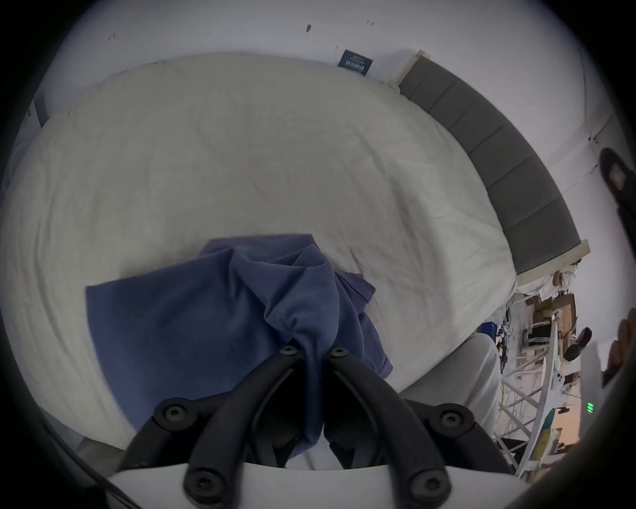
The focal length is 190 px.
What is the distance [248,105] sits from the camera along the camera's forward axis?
0.846ft

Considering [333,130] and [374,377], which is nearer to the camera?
[374,377]

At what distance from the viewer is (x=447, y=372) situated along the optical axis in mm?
221

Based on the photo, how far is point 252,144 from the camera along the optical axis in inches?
8.91

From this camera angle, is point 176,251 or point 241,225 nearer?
point 176,251

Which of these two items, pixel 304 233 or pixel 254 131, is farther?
pixel 254 131

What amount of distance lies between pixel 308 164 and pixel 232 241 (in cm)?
15.3

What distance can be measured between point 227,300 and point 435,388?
0.309m

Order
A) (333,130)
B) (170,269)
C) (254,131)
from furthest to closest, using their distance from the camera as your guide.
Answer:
(333,130)
(254,131)
(170,269)

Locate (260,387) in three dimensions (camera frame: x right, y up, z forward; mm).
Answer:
(-22, -50, 58)

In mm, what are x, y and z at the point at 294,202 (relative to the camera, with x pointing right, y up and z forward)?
(-28, 63, 217)

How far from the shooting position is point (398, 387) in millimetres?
197

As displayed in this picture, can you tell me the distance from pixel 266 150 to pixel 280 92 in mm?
230

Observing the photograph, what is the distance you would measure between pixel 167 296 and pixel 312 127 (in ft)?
1.086

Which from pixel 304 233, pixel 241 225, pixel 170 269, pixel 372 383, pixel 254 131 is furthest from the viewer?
pixel 254 131

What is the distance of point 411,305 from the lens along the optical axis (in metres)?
0.229

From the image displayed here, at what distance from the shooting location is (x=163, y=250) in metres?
0.144

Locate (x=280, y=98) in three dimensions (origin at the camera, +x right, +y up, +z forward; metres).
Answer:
(-0.079, 0.322, 0.296)

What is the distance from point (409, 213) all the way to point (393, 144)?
0.648 ft

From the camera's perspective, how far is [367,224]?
0.247m

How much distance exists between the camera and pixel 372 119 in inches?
15.03

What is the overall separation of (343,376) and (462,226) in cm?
43.3

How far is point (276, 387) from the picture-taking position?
6.1cm
